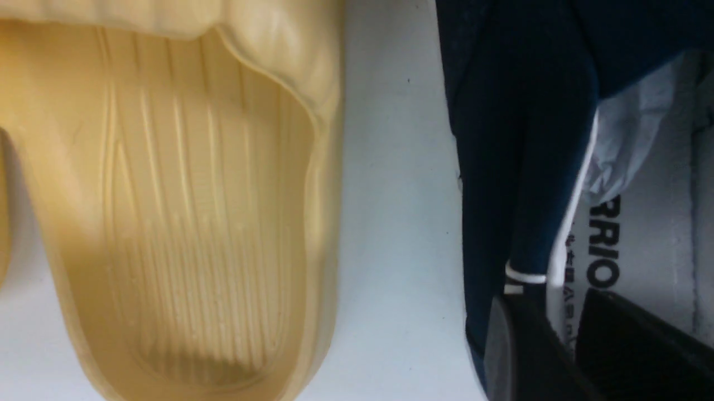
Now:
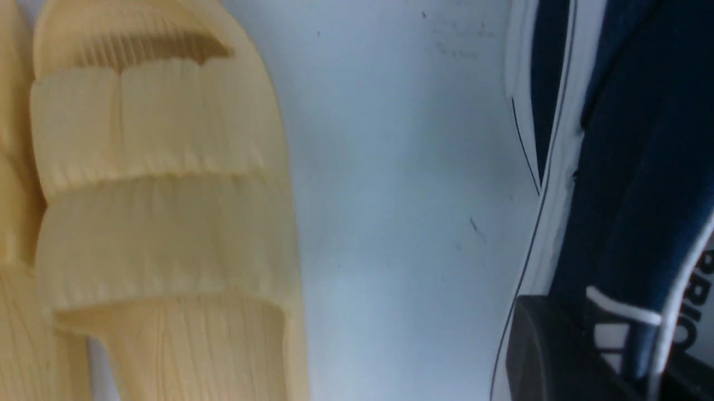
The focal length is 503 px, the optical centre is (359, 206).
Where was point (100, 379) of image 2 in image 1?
[27, 193]
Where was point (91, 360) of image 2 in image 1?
[14, 163]
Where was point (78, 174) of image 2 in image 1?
out of view
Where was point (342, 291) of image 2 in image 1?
[416, 107]
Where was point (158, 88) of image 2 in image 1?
out of view
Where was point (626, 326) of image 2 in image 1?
on the gripper
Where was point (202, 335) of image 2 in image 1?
[181, 142]
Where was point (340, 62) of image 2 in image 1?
out of view
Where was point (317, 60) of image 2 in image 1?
out of view
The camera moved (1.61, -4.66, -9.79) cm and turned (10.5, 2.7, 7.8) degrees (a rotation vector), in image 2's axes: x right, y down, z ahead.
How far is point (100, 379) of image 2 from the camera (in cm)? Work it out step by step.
Same point in image 1: (27, 193)
Lens distortion: small
Without the rotation = (27, 193) rotated by (-10.5, -2.7, -7.8) degrees = (-8, 336)
Disparity in x = -8 - 100 = -108 px
Pixels from centre = -8 - 359 = -367 px
Depth = (focal length * move right - pixels from centre * move ahead) / disparity = (503 * 1.61 - (-367) * (-9.79)) / (-108) = (809.83 - 3592.93) / (-108) = -2783.1 / (-108) = 25.8 cm
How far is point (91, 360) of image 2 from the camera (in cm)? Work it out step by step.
Same point in image 1: (14, 163)
Lens distortion: small
Without the rotation = (14, 163) rotated by (-10.5, -2.7, -7.8) degrees = (-22, 306)
Disparity in x = -22 - 91 = -113 px
Pixels from centre = -22 - 359 = -381 px
Depth = (focal length * move right - pixels from centre * move ahead) / disparity = (503 * 1.61 - (-381) * (-9.79)) / (-113) = (809.83 - 3729.99) / (-113) = -2920.16 / (-113) = 25.8 cm
